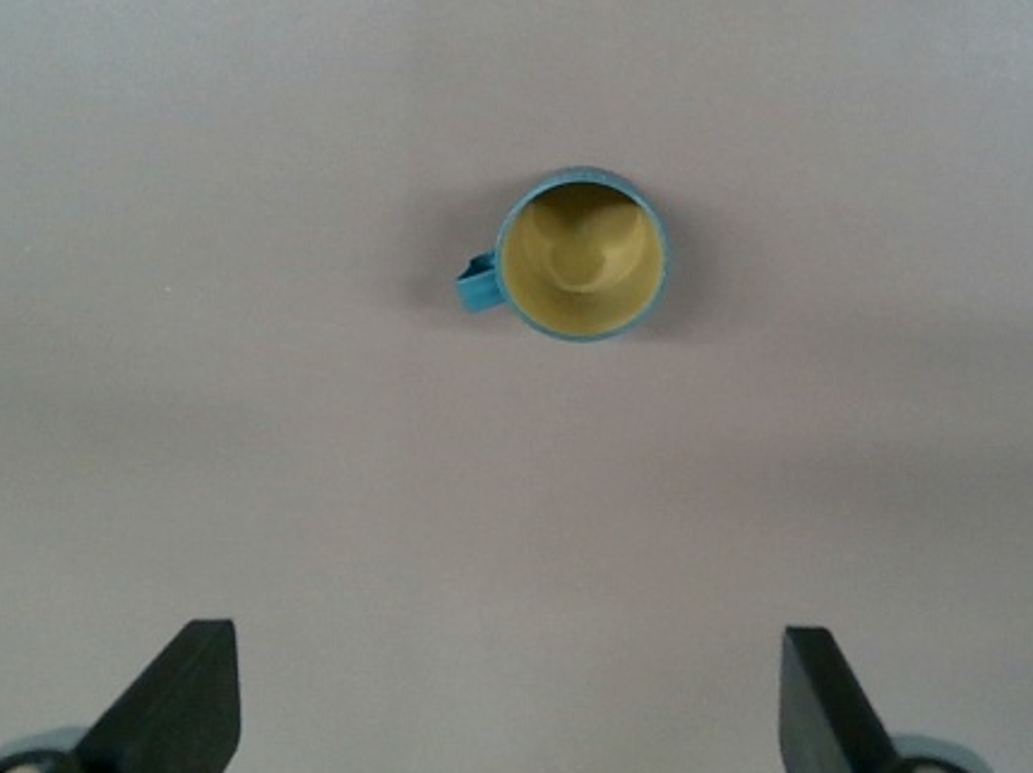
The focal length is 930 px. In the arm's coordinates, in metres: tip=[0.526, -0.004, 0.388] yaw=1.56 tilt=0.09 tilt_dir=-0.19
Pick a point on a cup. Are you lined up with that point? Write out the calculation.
Cup: at (577, 262)
Where the gripper would land: (565, 274)
Error right in the picture ≈ 0.007 m
Error up in the picture ≈ 0.006 m
Picture right, in the arm's axes = (cos(yaw), sin(yaw)) = (cos(1.56), sin(1.56)) = (0.011, 1.000)
Picture up, in the arm's axes = (-sin(yaw), cos(yaw)) = (-1.000, 0.011)
Move = error right * picture right + error up * picture up = 0.007 * (0.011, 1.000) + 0.006 * (-1.000, 0.011) = (-0.006, 0.007) m
Goal = tip + move = (0.526, -0.004) + (-0.006, 0.007) = (0.520, 0.003) m
Length of the move = sqrt((-0.006)^2 + 0.007^2) = 0.009 m
Lined up (within 0.02 m)? 0.009 < 0.02, so yes
